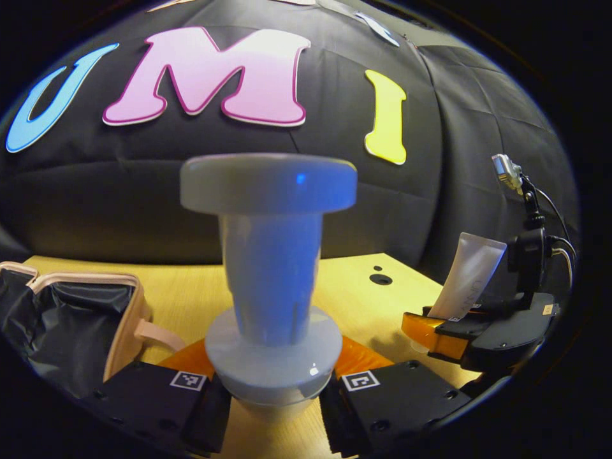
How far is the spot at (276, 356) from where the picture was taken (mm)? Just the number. 66
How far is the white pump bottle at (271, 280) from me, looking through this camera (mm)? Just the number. 56
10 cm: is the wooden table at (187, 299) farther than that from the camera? Yes.
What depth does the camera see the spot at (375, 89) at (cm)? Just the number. 37.7
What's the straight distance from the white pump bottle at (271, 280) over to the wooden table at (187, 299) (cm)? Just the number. 32.2
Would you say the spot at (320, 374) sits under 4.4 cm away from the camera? No.
